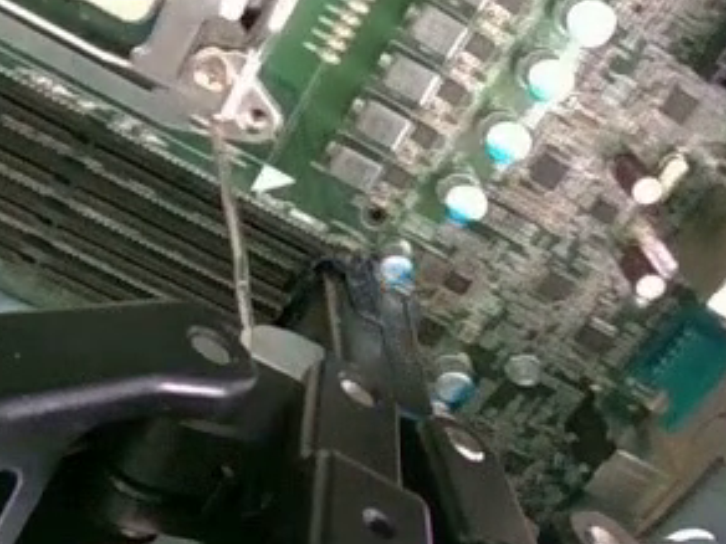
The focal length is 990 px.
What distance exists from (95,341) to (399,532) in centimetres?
3.7

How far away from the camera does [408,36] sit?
0.644 ft

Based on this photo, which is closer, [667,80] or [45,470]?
[45,470]

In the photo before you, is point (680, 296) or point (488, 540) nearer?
point (488, 540)

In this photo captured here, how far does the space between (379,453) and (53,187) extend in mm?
126

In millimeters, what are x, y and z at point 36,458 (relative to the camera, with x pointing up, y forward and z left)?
(-18, 93, 32)

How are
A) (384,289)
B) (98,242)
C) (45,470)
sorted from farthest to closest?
(98,242) > (384,289) > (45,470)

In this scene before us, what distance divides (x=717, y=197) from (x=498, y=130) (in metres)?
0.051

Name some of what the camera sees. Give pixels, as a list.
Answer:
- thin wire socket lever [234,219]

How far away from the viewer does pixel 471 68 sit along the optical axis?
204 millimetres

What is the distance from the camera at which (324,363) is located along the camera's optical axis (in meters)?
0.124

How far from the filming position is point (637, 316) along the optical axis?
0.231 metres

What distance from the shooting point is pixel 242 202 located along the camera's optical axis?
0.213m

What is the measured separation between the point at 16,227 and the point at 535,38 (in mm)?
115

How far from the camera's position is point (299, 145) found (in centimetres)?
21.0

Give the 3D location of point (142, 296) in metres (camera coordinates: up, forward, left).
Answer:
(-0.006, 0.221, 0.050)

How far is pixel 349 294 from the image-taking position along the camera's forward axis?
0.157 meters

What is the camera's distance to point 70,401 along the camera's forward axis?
93mm
